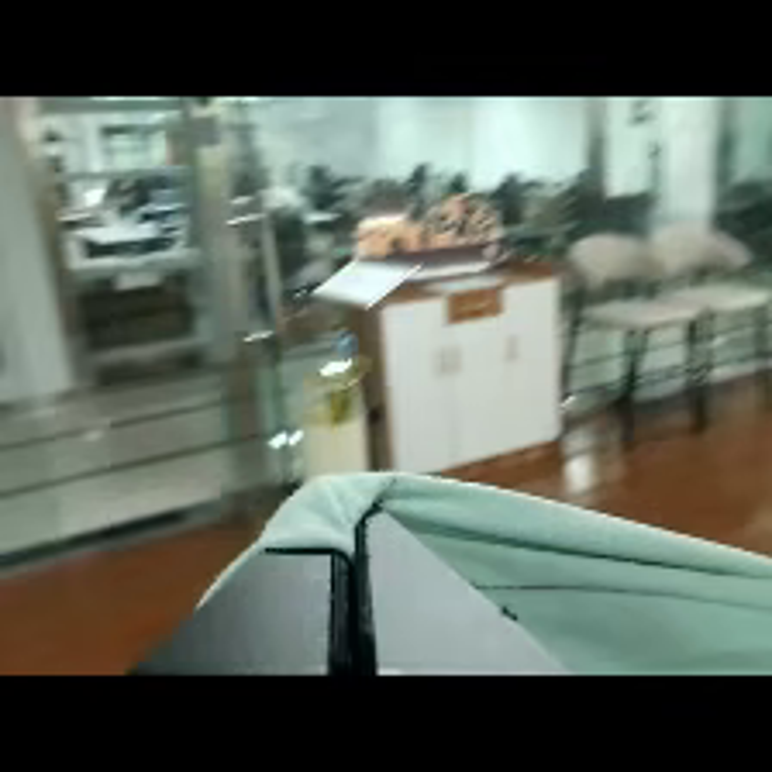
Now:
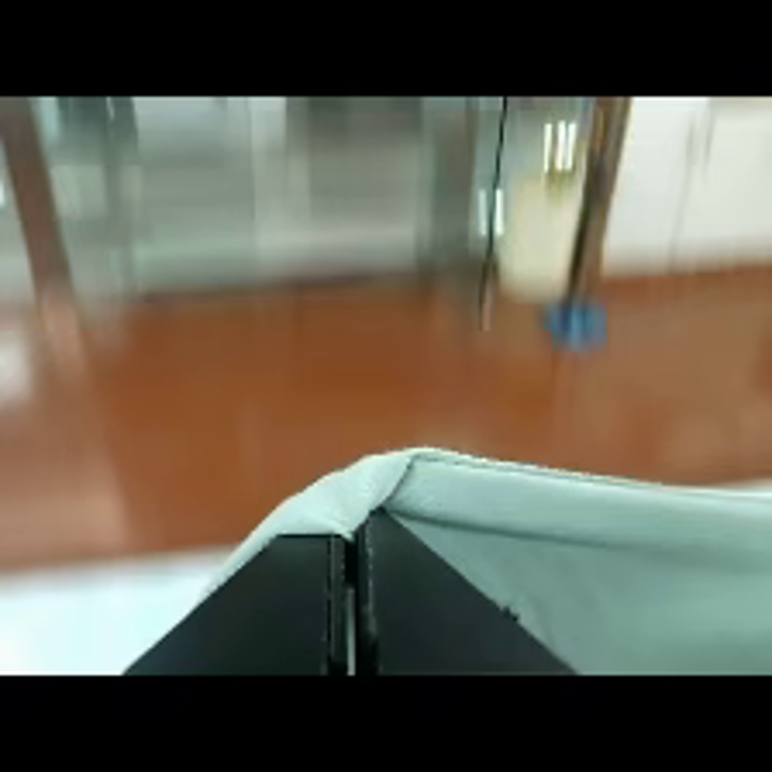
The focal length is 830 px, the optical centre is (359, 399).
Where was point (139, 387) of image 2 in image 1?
out of view
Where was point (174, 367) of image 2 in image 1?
out of view
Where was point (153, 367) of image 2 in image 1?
out of view
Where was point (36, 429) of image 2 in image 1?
out of view
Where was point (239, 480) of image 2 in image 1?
out of view
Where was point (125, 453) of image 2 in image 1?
out of view
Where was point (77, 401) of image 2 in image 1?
out of view
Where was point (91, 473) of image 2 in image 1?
out of view
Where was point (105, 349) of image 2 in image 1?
out of view
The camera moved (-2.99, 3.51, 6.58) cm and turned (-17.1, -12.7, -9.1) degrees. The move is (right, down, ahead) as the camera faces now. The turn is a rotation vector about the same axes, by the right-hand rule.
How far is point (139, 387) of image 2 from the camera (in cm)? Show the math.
Match in image 1: out of view, so can't triangulate
Depth by eye ≈ 119.5 cm
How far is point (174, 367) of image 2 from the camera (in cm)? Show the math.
Match in image 1: out of view, so can't triangulate
Depth by eye ≈ 124.5 cm
